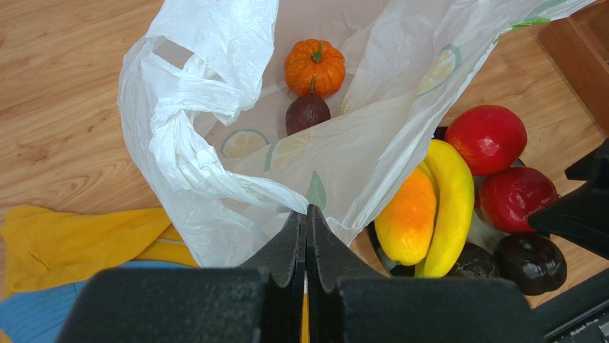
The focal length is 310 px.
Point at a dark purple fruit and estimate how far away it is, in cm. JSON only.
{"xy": [308, 112], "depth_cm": 36.8}
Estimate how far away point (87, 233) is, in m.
0.360
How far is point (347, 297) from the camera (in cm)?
3.5
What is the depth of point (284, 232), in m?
0.109
